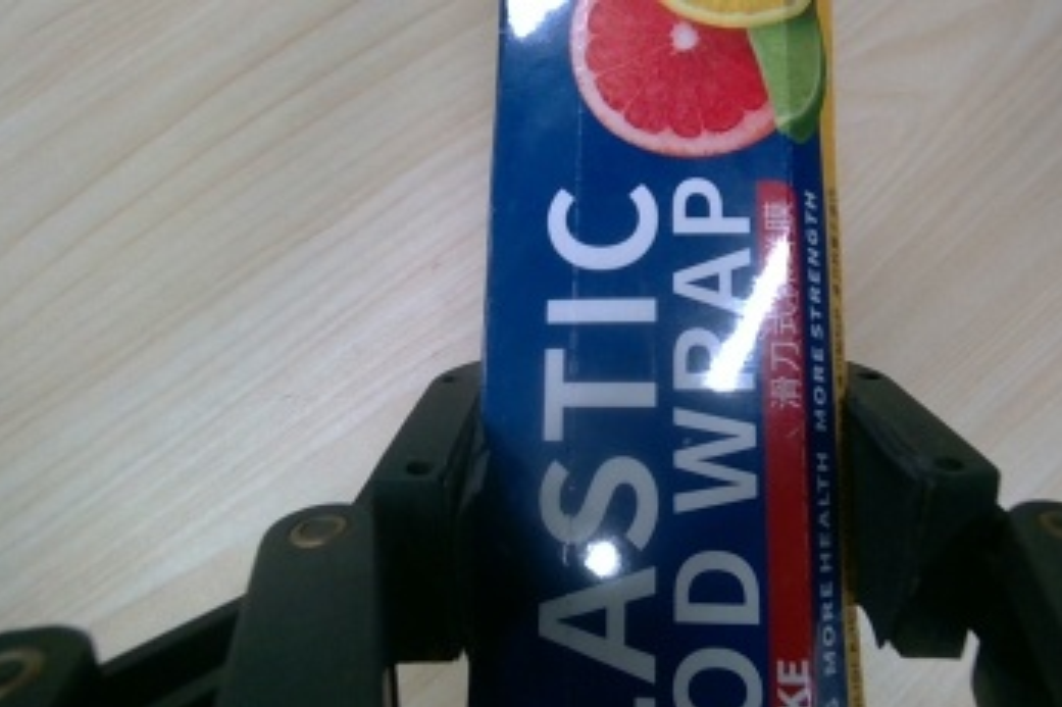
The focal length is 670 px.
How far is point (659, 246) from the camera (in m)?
0.086
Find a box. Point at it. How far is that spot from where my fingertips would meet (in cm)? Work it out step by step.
Where the fingertips would meet: at (647, 411), depth ≈ 11.4 cm
Box: at (665, 619), depth ≈ 7.7 cm
Ahead = object depth − fingertip depth = 7.7 − 11.4 = -3.7 cm
Right of the fingertips ≈ -0.1 cm
Down from the fingertips ≈ 2.2 cm
Total distance = √(ahead² + right² + down²) = √((-3.7)² + (-0.1)² + 2.2²) = 4.3 cm
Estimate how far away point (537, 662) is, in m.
0.078
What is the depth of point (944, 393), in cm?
22.2
